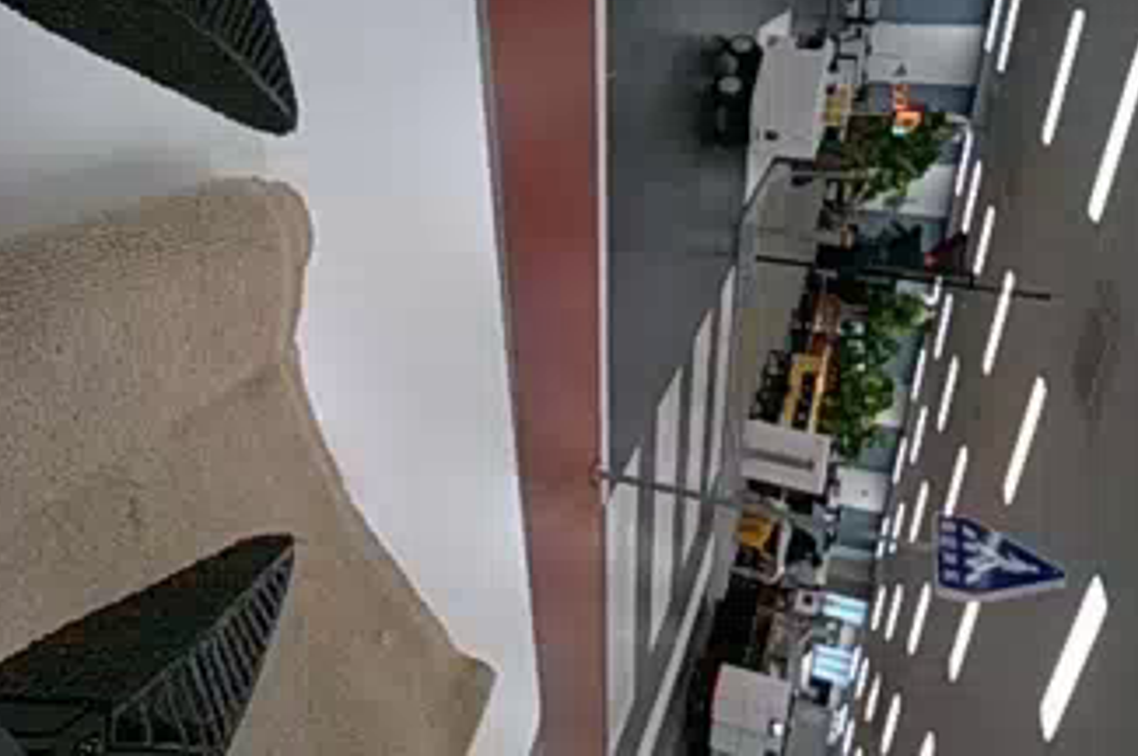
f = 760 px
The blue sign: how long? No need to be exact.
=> about 45 centimetres
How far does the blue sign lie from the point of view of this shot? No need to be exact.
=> about 294 centimetres
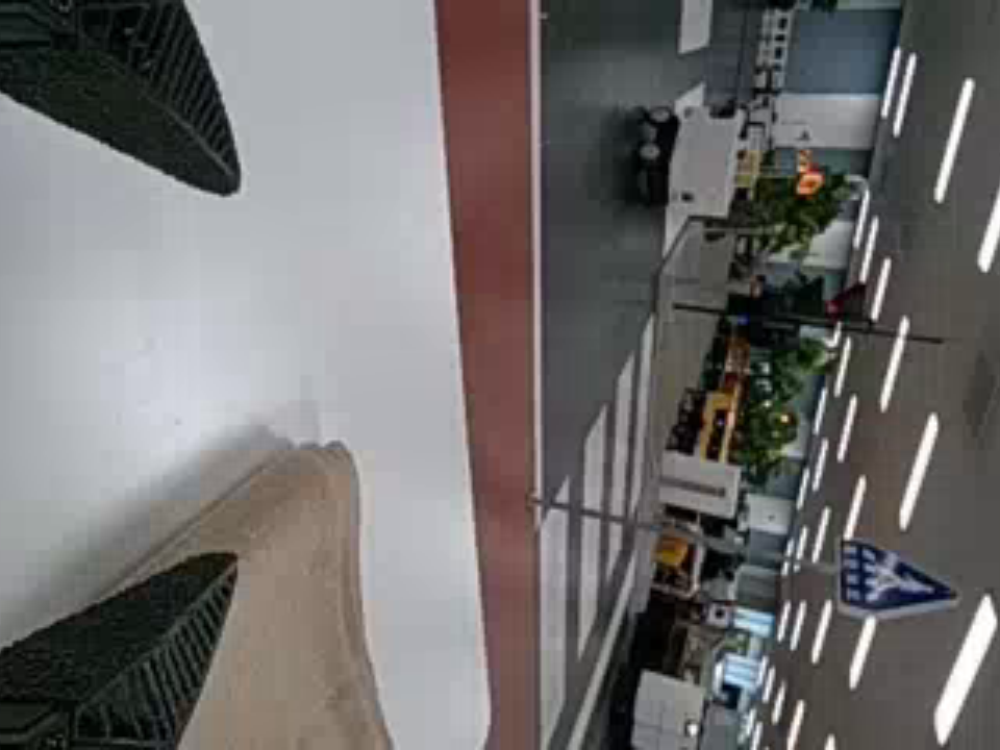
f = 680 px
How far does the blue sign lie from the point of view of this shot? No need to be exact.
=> about 291 centimetres
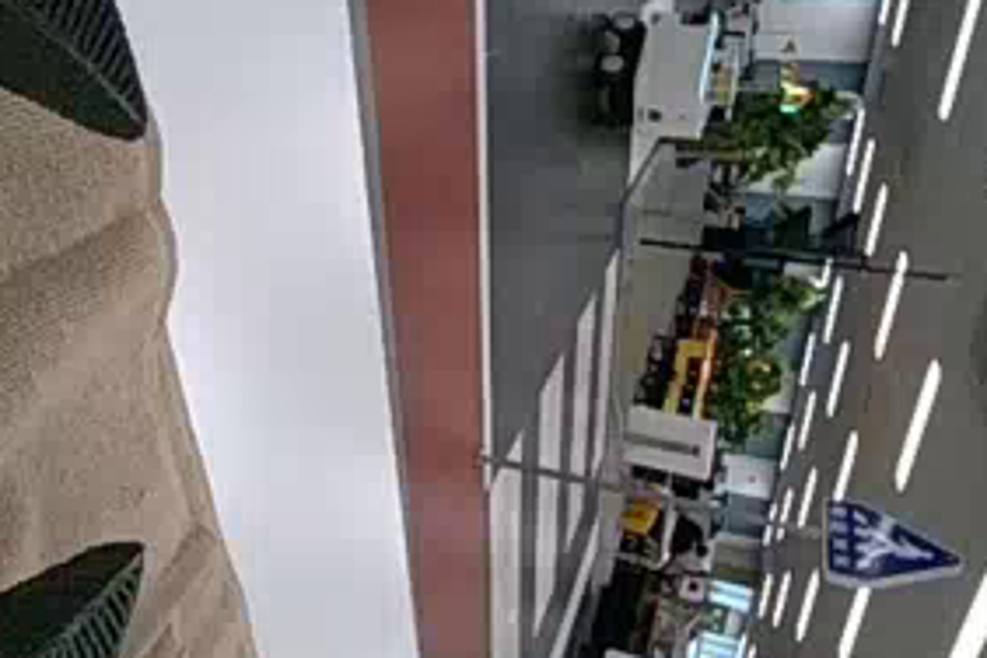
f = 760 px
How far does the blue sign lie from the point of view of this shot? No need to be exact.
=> about 289 centimetres
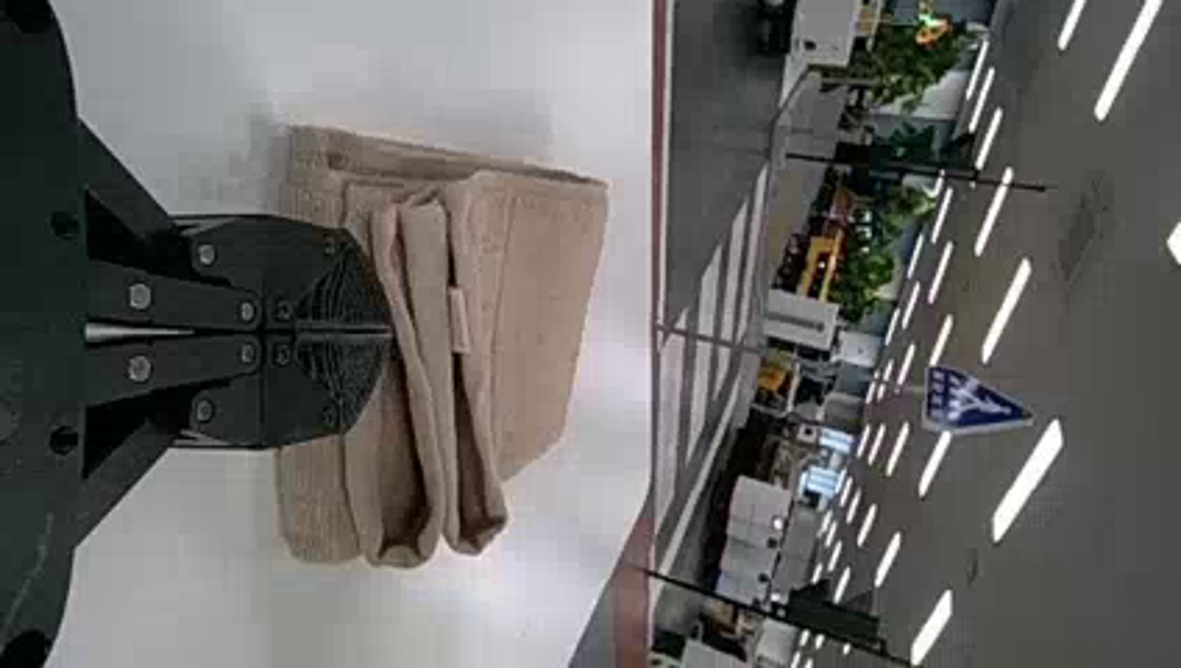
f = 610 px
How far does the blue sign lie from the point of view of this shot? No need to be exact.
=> about 295 centimetres
